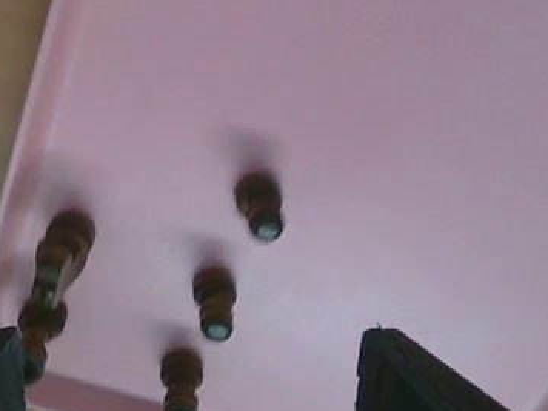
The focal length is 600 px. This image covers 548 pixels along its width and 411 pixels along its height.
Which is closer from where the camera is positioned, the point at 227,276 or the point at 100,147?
the point at 100,147

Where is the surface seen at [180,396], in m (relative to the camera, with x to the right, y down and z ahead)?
(-0.032, 0.065, 0.209)

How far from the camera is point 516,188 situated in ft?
0.697

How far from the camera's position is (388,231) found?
0.701 feet

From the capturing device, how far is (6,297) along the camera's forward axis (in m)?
0.207

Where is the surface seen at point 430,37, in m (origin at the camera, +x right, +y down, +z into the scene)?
(0.047, -0.052, 0.189)

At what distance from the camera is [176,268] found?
0.691ft

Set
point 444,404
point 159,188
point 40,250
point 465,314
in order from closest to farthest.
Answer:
point 444,404, point 40,250, point 159,188, point 465,314

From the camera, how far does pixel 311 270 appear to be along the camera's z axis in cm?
21.7

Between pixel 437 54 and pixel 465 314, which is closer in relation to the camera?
pixel 437 54

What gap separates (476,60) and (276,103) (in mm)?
63

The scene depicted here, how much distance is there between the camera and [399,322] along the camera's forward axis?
9.03 inches

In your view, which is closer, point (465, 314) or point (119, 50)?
point (119, 50)

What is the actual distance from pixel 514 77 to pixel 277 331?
0.117m

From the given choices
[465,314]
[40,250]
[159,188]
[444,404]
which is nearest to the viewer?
[444,404]

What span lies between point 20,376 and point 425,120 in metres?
0.148

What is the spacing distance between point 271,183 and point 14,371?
121 mm

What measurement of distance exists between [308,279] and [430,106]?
0.071 meters

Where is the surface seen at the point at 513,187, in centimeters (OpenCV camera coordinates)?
(7.8, -0.7, 21.2)

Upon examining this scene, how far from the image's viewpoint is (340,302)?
0.223 metres

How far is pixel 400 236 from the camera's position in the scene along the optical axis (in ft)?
0.706

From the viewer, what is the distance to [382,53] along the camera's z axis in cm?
18.9

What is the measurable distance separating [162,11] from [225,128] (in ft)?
0.137
